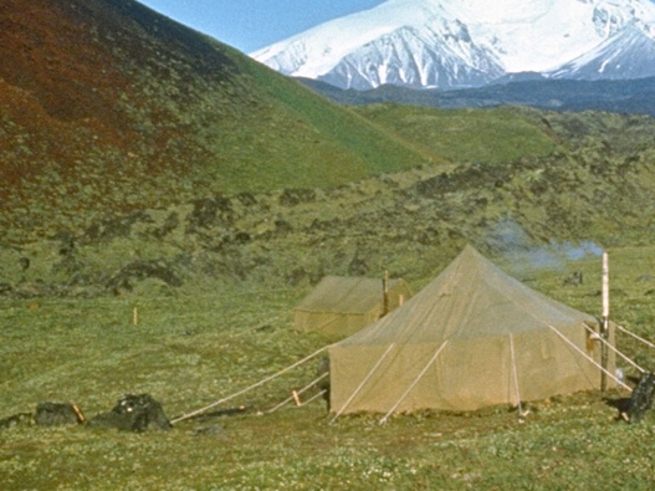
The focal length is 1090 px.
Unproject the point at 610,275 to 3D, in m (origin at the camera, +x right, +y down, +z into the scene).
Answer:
(16.09, 1.70, 61.43)

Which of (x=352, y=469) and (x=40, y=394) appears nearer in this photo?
(x=352, y=469)

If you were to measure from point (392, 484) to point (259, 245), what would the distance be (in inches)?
2194

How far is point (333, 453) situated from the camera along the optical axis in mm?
24385

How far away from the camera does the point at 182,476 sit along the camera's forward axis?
23331mm

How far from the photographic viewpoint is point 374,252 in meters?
72.3

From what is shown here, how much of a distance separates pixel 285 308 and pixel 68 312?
11.0 metres

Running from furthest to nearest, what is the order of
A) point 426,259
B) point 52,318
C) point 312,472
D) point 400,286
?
point 426,259
point 52,318
point 400,286
point 312,472

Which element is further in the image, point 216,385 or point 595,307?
point 595,307

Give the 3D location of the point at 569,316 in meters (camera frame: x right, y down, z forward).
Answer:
(7.19, 2.10, 32.07)

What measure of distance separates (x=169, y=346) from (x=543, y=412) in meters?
19.1

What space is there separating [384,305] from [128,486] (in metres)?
21.9

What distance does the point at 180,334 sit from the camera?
4717 centimetres

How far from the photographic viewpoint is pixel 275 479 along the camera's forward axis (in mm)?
22509

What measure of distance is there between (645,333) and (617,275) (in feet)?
72.6

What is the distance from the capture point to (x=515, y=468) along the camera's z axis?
880 inches

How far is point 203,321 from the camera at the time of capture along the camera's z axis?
5133 centimetres

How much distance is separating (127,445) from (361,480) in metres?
7.27

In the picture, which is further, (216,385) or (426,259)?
(426,259)

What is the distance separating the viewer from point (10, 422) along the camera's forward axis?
3125 centimetres

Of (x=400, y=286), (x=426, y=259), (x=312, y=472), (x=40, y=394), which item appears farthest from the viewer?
(x=426, y=259)

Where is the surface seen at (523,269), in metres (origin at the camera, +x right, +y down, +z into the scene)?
(12.47, 1.51, 68.77)

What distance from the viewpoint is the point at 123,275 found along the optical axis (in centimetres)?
6741
